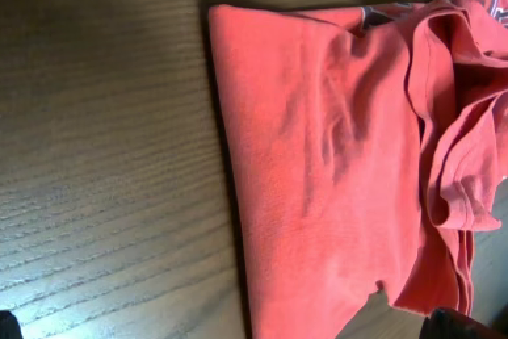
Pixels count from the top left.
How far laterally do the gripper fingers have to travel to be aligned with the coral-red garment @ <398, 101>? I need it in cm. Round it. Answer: For the coral-red garment @ <398, 101>: 10 centimetres to the right.
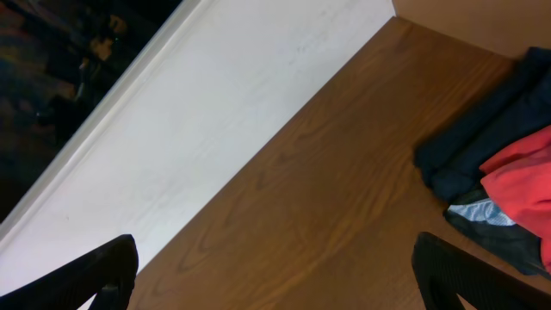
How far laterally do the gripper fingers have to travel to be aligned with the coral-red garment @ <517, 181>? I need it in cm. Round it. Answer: For the coral-red garment @ <517, 181>: 30 centimetres to the right.
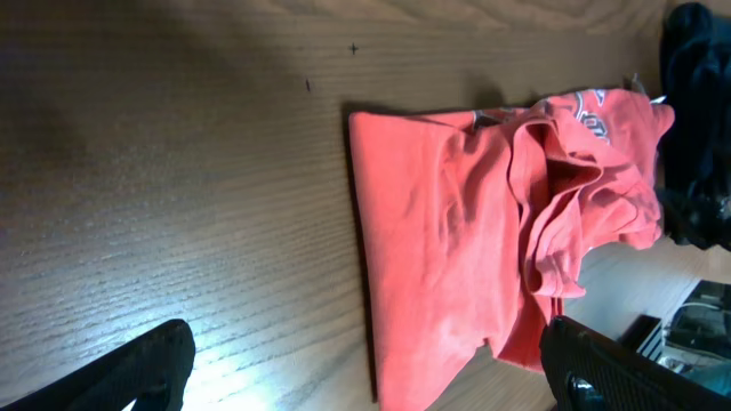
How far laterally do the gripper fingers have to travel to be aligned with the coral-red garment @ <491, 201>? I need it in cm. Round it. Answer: For the coral-red garment @ <491, 201>: 8 centimetres to the right.
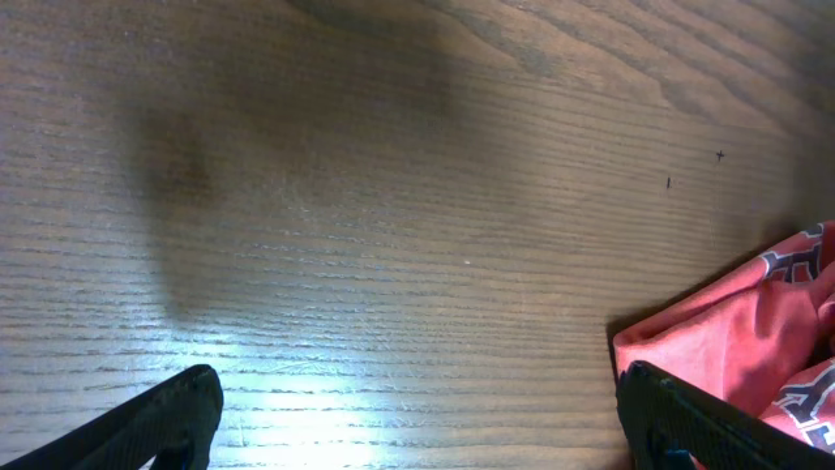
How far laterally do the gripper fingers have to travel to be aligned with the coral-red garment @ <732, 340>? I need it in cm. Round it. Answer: For the coral-red garment @ <732, 340>: 16 centimetres to the right.
